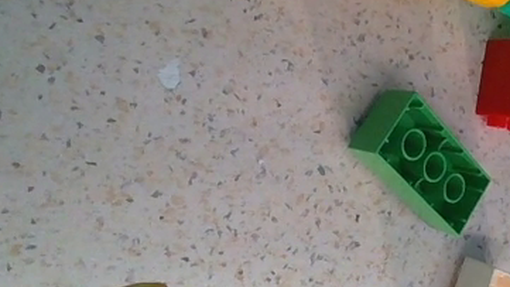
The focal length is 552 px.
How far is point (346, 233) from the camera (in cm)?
23.7
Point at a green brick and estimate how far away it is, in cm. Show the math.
Location: (421, 160)
Endpoints: (394, 191), (450, 133)
Size in the image = sqrt((450 - 394)^2 + (191 - 133)^2) = 81 px
True size: about 3.5 cm
Depth = focal length * true size / size in the image = 552 * 3.5 / 81 = 23.9 cm
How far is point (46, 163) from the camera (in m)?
0.17
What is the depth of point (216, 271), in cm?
20.5
